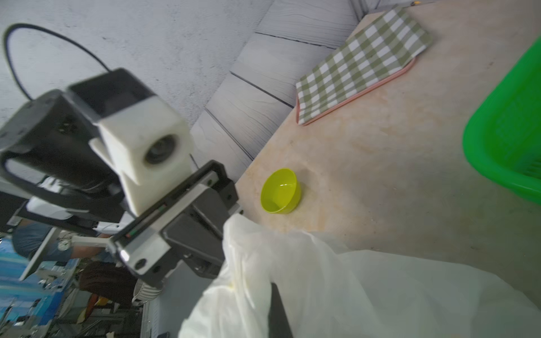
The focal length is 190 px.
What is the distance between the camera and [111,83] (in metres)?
0.085

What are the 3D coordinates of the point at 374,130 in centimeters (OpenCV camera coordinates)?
(22.7, -9.7, 39.7)

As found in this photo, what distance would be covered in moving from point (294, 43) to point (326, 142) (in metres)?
0.351

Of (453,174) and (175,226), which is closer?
(175,226)

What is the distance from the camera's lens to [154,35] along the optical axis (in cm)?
48.0

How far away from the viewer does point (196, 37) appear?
1.679 feet

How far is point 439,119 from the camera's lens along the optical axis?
32.3 cm

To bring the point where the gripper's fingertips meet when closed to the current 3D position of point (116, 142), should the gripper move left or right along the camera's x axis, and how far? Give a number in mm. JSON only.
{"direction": "left", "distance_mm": 65}

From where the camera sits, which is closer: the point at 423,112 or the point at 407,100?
the point at 423,112

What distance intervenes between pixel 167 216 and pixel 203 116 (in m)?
0.533

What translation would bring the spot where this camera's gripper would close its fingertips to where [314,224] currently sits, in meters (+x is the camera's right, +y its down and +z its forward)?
(0.100, 0.038, 0.306)

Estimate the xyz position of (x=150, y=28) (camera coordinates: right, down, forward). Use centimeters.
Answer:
(-28.9, -35.2, 47.2)

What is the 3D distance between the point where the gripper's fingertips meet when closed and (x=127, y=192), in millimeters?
101

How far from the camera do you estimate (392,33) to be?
46.1 centimetres

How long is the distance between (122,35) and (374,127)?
62.3cm

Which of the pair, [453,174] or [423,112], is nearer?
[453,174]

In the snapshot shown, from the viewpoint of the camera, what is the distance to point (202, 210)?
0.136 metres

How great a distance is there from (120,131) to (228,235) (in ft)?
0.224

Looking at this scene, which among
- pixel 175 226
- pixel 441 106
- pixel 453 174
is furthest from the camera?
pixel 441 106

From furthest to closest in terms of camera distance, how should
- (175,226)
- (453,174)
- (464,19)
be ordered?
(464,19) → (453,174) → (175,226)

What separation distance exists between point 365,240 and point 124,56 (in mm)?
673

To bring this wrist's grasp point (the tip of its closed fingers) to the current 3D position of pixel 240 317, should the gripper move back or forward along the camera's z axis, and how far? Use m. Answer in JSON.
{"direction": "back", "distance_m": 0.023}

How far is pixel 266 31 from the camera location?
563 millimetres

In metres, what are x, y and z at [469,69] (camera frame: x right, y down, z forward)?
(0.348, -0.178, 0.325)

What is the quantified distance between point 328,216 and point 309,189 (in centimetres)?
8.2

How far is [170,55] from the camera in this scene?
50.8 cm

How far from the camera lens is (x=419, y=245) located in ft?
0.889
